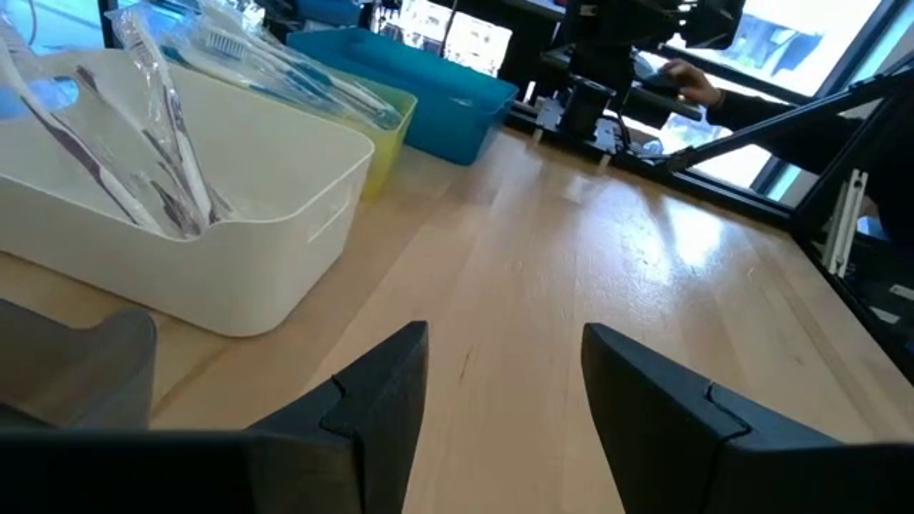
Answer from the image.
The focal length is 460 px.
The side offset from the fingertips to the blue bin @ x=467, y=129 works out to 0.5 centimeters to the left.
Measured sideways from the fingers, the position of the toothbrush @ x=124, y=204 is 19.3 centimeters to the left.
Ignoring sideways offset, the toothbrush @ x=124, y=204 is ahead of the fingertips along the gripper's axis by 14.6 centimeters.
